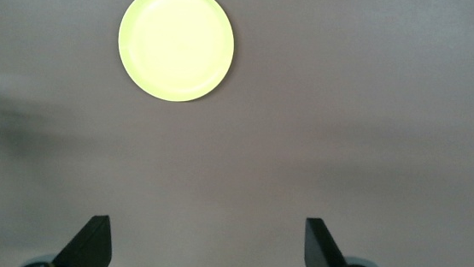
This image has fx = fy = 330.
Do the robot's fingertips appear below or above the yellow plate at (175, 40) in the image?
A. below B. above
A

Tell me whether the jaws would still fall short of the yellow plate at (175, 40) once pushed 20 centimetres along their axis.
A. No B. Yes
B

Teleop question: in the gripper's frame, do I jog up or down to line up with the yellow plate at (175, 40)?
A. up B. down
A

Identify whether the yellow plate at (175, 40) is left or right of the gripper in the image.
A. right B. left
B

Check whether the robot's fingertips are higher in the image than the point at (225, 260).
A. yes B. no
A

